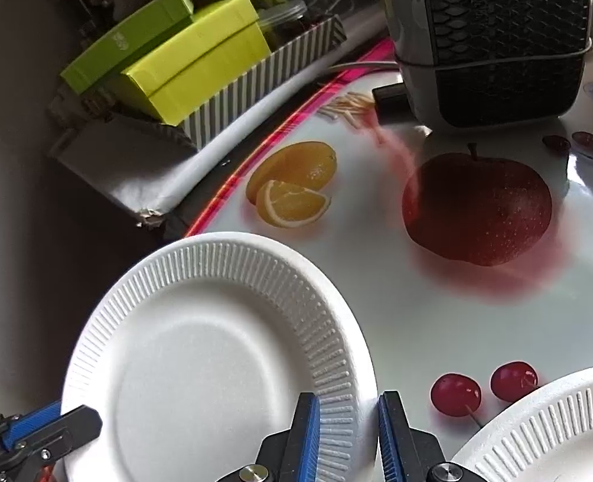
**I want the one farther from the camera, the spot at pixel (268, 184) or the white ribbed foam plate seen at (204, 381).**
the spot at pixel (268, 184)

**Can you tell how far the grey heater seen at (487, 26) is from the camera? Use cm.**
about 13.8cm

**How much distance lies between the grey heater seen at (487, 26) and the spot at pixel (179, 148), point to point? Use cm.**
about 30.8cm

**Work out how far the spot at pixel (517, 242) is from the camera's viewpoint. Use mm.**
about 153mm

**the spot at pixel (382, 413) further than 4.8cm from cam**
yes

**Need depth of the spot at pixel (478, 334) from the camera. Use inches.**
about 5.4in

